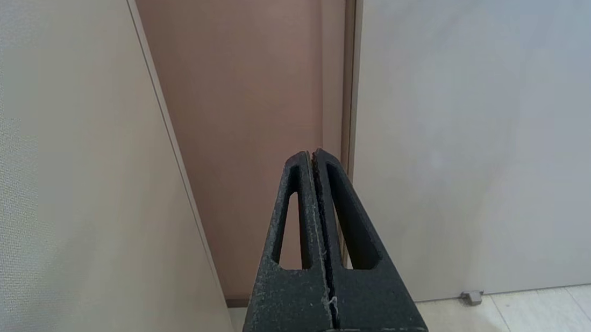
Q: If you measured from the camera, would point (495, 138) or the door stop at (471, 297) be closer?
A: Point (495, 138).
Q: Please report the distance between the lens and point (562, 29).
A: Approximately 50.6 cm.
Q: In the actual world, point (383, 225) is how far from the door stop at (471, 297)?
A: Approximately 35.6 cm.
